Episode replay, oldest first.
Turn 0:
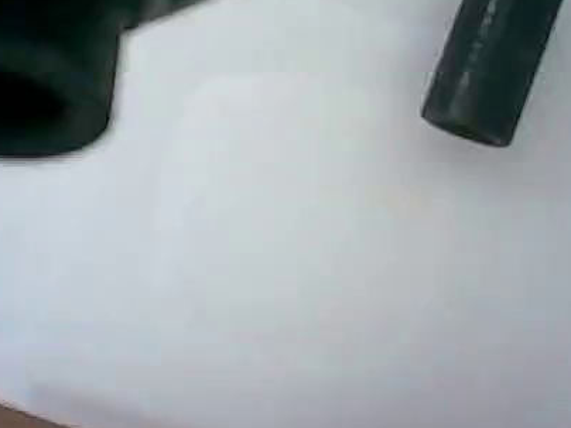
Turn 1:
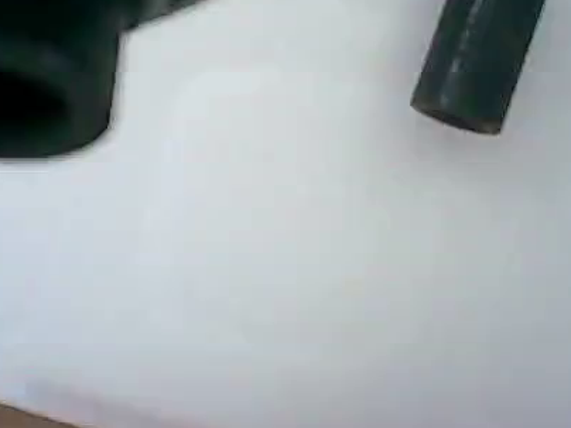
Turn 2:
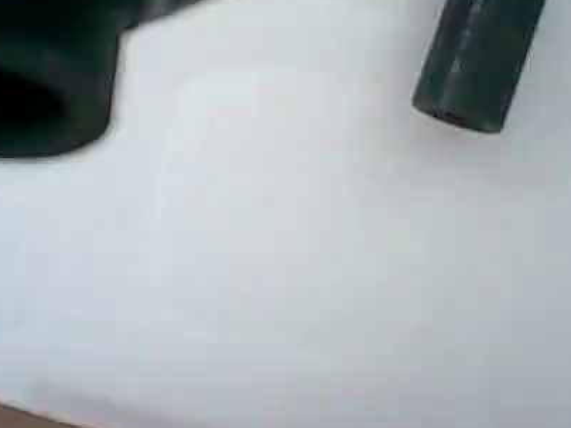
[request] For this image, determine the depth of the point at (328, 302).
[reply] ~282 millimeters
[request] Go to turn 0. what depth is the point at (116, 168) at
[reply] ~280 millimeters
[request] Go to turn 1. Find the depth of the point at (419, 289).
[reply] ~285 millimeters
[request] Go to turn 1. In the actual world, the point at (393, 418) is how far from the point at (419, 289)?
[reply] ~57 millimeters
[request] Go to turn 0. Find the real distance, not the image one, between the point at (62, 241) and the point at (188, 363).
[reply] ~76 millimeters
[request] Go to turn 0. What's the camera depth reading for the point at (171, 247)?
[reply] ~279 millimeters
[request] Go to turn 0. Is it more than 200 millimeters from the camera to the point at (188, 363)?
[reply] yes
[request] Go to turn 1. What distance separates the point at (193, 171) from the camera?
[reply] ~283 millimeters
